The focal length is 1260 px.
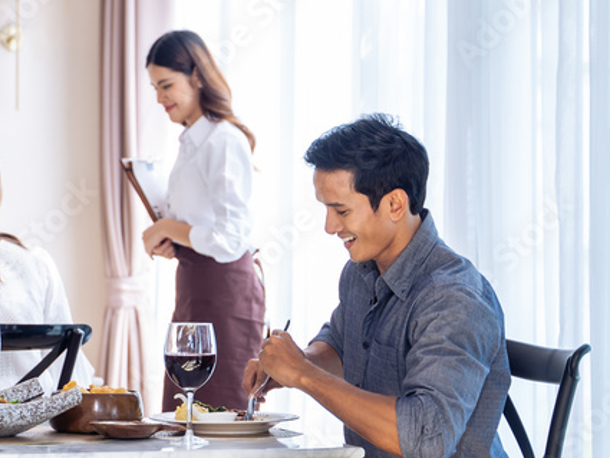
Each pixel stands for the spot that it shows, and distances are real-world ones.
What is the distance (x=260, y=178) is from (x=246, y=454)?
7.83 feet

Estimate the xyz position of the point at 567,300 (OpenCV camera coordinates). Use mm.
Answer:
(536, 149, 2691)

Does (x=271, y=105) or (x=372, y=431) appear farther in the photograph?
(x=271, y=105)

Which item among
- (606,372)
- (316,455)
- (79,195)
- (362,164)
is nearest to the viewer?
(316,455)

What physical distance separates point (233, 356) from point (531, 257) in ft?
3.42

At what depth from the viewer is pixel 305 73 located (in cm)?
387

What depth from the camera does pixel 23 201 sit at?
16.4ft

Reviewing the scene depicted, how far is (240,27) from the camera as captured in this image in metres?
4.32

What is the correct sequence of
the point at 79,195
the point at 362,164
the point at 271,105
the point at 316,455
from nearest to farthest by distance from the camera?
the point at 316,455 → the point at 362,164 → the point at 271,105 → the point at 79,195

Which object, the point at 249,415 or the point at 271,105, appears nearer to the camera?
the point at 249,415

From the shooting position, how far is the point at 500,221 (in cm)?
286

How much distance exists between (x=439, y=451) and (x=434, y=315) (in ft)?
0.73

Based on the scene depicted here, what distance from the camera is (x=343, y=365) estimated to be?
234cm

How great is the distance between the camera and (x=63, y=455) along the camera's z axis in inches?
66.1

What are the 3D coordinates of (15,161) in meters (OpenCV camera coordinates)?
(-1.16, -0.27, 4.97)

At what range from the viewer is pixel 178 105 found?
3.56 meters

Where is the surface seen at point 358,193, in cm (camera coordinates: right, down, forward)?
(9, -6, 210)

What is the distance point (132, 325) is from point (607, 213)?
2563 millimetres

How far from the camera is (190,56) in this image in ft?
11.6

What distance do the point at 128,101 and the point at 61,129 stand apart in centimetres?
44

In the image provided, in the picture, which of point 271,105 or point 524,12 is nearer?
point 524,12

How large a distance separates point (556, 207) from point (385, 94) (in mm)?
710

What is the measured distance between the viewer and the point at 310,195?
3.85 metres
